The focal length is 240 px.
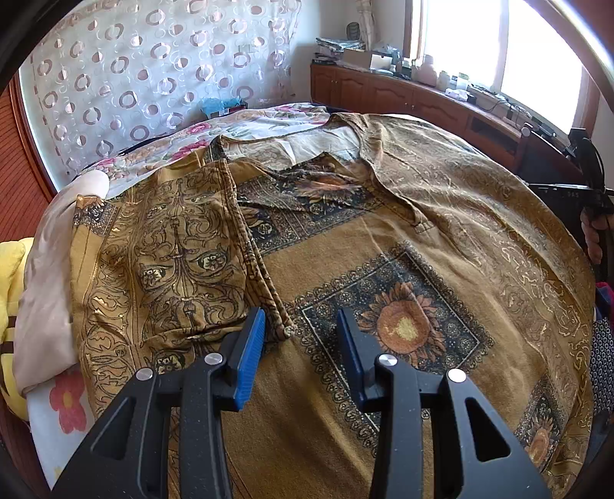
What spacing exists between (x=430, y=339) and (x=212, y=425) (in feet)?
0.40

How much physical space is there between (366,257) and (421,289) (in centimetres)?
4.4

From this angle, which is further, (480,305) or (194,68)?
(194,68)

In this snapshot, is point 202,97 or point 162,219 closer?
point 162,219

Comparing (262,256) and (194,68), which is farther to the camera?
(194,68)

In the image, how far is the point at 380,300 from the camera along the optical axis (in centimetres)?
13.6

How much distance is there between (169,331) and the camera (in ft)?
0.38

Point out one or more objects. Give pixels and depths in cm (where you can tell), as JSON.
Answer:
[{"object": "circle-patterned curtain", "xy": [154, 69]}, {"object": "yellow pillow", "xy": [12, 269]}, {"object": "mustard-gold patterned garment", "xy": [384, 238], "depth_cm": 16.6}]

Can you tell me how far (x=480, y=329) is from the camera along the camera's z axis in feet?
0.38

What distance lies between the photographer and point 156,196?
0.19 meters

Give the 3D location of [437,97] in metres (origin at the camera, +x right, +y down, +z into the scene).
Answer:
(0.779, -0.919, 0.952)

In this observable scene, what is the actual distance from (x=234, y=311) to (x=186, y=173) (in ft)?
0.56

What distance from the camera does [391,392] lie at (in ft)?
0.20

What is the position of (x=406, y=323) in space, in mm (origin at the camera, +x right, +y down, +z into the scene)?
(62, 38, 127)

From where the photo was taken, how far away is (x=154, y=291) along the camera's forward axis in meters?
0.13

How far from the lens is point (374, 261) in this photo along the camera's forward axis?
0.506 ft

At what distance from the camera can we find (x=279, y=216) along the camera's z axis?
0.18m

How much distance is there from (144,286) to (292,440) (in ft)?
0.43
